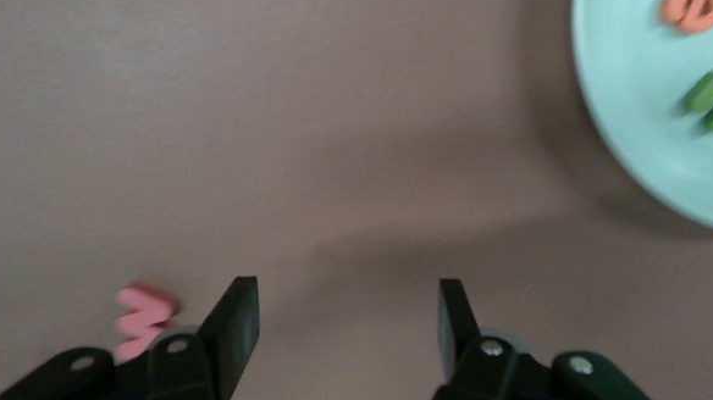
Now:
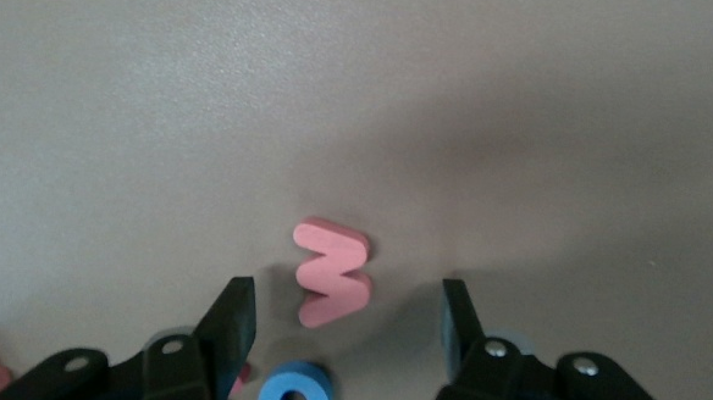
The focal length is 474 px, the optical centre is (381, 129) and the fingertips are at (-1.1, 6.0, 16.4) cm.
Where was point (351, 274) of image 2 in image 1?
[160, 324]
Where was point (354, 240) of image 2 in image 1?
[164, 301]
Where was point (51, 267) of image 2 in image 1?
out of view
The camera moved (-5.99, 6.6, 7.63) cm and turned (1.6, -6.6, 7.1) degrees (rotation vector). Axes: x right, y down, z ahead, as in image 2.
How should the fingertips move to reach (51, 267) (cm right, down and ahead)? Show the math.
Same point in image 1: out of view, so can't triangulate
Depth ≈ 17.2 cm
Right of the camera ≈ -12.1 cm
Down from the camera ≈ 5.1 cm
From the fingertips = (right, down, depth) − fingertips = (-12.1, 5.1, 17.2) − (-1.1, 6.0, 16.4) = (-11.0, -0.9, 0.8) cm
Between the fingers? no
